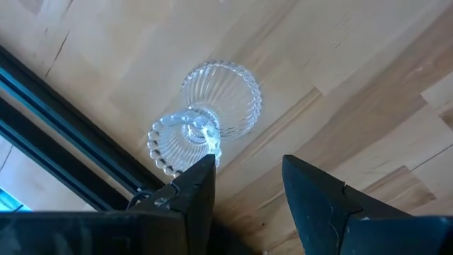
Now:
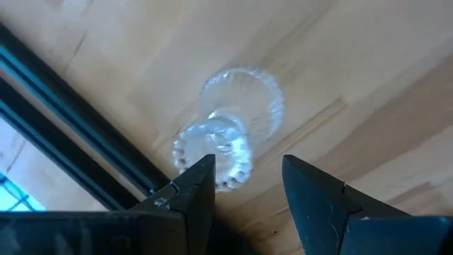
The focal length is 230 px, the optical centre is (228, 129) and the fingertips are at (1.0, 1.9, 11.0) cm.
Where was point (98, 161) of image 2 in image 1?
[85, 163]
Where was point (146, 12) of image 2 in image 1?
[125, 14]
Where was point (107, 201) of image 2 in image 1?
[96, 202]
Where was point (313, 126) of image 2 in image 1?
[292, 117]
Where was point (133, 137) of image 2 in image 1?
[118, 137]
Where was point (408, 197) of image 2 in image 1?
[386, 182]
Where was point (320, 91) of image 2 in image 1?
[294, 82]
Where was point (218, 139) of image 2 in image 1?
[194, 130]
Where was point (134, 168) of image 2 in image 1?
[121, 168]
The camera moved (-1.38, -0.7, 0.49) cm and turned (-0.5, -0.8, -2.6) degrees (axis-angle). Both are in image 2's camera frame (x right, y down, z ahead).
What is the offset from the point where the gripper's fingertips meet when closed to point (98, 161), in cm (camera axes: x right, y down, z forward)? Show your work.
Same point in image 1: (85, 163)
Lens distortion: small
Corrected for the turn = (85, 163) rotated by (0.5, 0.8, 2.6) degrees = (88, 154)
Disparity in x = 88 - 98 = -10 px
Pixels from centre = 88 - 228 = -140 px
Depth = (focal length * move right - pixels from centre * move ahead) / disparity = (230 * (-1.38) - (-140) * 0.49) / (-10) = (-317.4 - (-68.6)) / (-10) = -248.8 / (-10) = 24.9 cm
Right of the camera ~ -14.3 cm
Down from the camera ~ 3.5 cm
Offset = (right, down, depth) - fingertips = (-14.3, 3.5, 24.9) - (1.0, 1.9, 11.0) = (-15.3, 1.6, 13.9) cm
Between the fingers? no
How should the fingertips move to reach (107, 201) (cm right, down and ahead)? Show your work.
Same point in image 1: (96, 202)
Lens distortion: small
Corrected for the turn = (96, 202) rotated by (0.5, 0.8, 2.6) degrees = (97, 193)
Disparity in x = 97 - 107 = -10 px
Pixels from centre = 97 - 228 = -131 px
Depth = (focal length * move right - pixels from centre * move ahead) / disparity = (230 * (-1.38) - (-131) * 0.49) / (-10) = (-317.4 - (-64.19)) / (-10) = -253.21 / (-10) = 25.3 cm
Right of the camera = (x - centre x) * depth / focal length = (107 - 228) * 25.3 / 230 = -13.3 cm
Down from the camera = (y - centre y) * depth / focal length = (201 - 129) * 25.3 / 230 = 7.9 cm
Offset = (right, down, depth) - fingertips = (-13.3, 7.9, 25.3) - (1.0, 1.9, 11.0) = (-14.3, 6.0, 14.3) cm
Between the fingers? no
